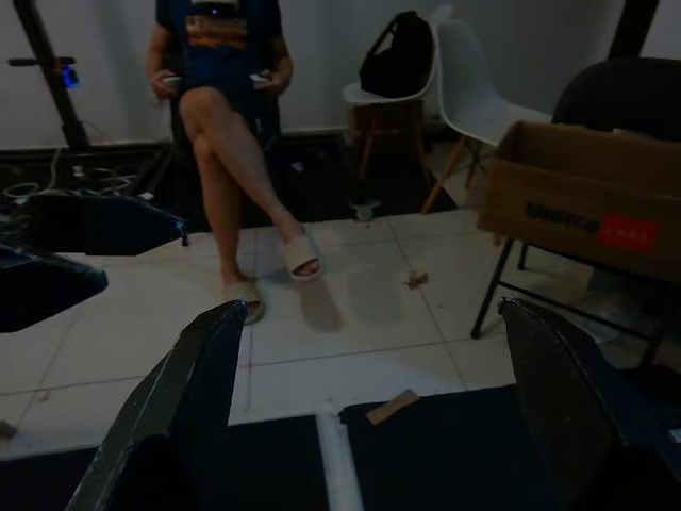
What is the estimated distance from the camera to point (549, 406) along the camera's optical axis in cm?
8.7

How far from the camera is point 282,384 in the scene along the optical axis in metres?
1.057

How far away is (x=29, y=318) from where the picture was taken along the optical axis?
0.525 feet

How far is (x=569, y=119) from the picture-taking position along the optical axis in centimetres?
105.0

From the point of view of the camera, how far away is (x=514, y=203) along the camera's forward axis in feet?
2.863

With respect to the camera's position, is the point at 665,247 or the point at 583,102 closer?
the point at 665,247

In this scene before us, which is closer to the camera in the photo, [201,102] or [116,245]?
[116,245]

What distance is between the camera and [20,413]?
41.16 inches

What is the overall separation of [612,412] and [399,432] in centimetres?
93.2

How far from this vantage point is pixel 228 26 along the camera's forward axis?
135.5 centimetres

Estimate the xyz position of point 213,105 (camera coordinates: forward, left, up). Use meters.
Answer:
(1.124, 0.337, 0.379)

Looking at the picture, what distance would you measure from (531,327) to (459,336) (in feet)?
3.688

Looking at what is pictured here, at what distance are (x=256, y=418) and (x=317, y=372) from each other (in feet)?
0.610

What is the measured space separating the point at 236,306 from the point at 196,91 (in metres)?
1.187

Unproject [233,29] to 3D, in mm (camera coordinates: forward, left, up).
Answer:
(1362, 345, 702)

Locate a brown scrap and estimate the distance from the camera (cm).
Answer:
(395, 406), 98.4 cm

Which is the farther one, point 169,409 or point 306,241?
point 306,241

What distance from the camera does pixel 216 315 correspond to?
9.6 centimetres
